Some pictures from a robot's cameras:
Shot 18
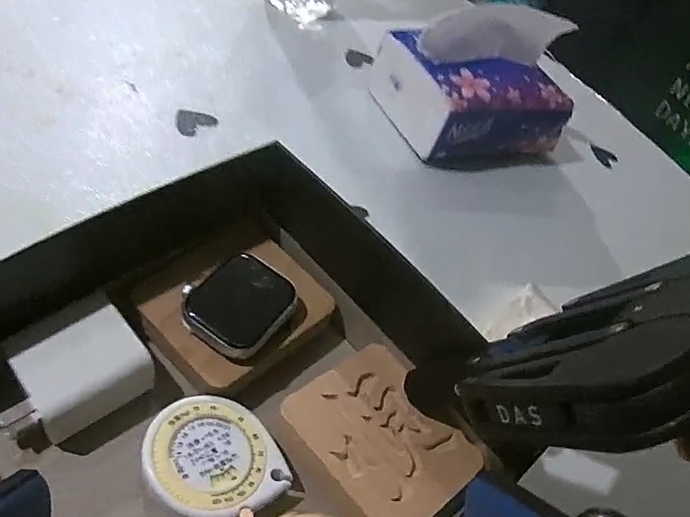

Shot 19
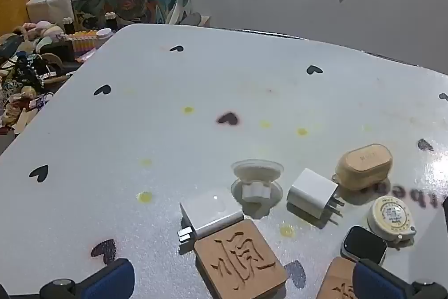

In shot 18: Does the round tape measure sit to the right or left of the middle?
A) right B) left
B
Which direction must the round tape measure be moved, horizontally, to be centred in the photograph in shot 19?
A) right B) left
B
